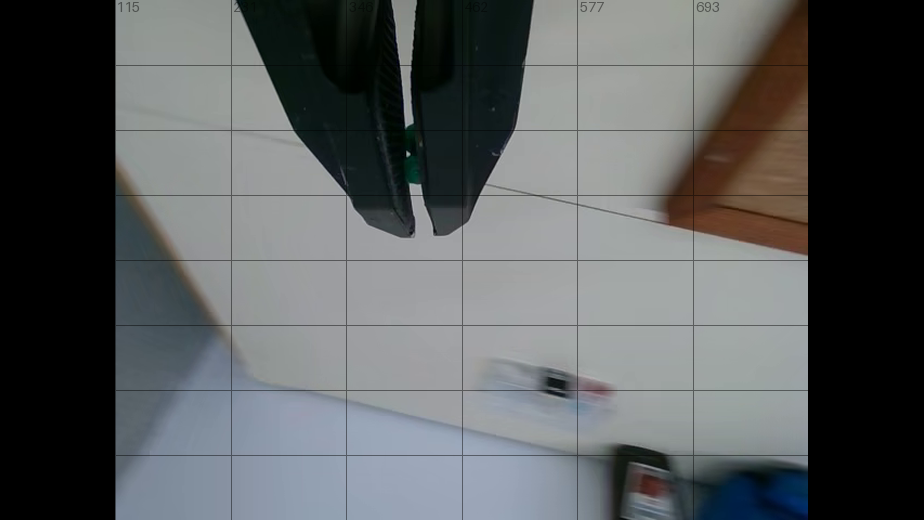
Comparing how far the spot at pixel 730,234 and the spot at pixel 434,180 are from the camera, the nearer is the spot at pixel 434,180.
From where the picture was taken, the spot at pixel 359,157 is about 7 cm away.
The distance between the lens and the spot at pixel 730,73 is 18 cm.
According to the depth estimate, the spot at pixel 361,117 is 6 cm from the camera.
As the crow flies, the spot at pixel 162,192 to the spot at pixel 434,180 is 34 cm.
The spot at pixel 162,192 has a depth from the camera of 32 cm.
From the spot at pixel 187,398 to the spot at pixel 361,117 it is 71 cm.
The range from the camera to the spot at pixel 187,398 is 61 cm.
